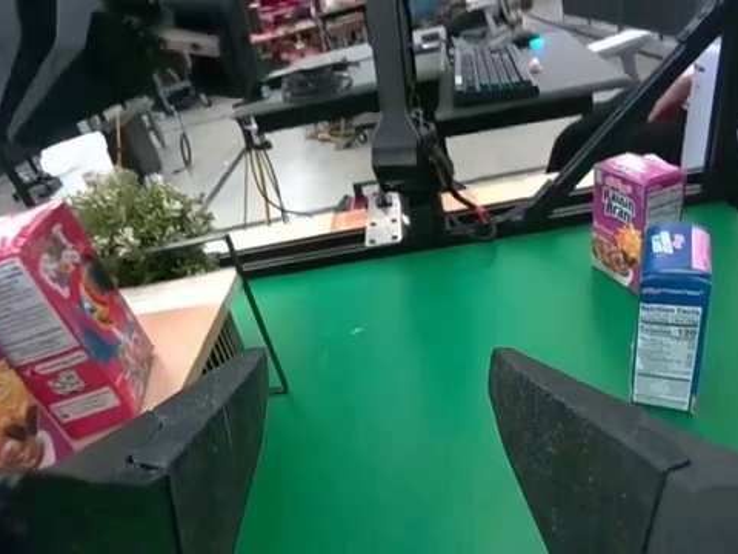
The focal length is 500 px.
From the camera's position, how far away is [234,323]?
22.38 inches

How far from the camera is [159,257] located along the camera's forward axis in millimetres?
457

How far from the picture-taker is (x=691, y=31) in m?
0.540

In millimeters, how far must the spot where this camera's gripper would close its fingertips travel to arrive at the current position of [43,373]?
230

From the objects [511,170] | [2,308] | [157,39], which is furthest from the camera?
[511,170]

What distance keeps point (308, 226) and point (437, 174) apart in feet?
0.839

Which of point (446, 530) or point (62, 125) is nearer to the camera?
point (62, 125)

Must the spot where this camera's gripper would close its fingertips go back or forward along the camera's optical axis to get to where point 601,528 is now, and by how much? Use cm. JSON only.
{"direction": "back", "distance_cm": 3.9}

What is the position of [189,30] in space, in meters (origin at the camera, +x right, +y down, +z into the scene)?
(-0.092, -0.127, 0.250)

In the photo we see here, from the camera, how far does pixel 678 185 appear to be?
462 mm

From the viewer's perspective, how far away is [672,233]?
0.368m

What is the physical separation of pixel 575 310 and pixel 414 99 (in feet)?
0.976

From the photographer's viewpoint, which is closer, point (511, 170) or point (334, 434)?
point (334, 434)

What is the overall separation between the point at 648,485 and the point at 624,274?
1.675 feet

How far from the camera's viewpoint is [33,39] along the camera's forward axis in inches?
9.58

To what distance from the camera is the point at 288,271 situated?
27.58 inches

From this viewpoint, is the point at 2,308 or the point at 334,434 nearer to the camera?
the point at 2,308

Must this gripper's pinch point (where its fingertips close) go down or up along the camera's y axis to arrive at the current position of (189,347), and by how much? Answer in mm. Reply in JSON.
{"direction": "down", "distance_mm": 29}

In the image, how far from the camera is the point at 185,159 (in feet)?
13.273

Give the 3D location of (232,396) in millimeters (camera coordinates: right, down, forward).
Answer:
(-22, 19, 78)

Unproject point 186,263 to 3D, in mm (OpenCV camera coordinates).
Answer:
(-175, -12, 465)

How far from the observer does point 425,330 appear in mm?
533

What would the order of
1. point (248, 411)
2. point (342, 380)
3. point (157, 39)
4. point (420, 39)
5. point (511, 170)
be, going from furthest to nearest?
point (511, 170)
point (420, 39)
point (342, 380)
point (157, 39)
point (248, 411)

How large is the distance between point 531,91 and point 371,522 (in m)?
0.853

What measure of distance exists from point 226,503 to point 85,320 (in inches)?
8.81

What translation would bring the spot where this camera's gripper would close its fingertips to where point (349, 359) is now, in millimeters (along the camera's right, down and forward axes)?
(-23, 65, 408)

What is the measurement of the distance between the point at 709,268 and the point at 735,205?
357mm
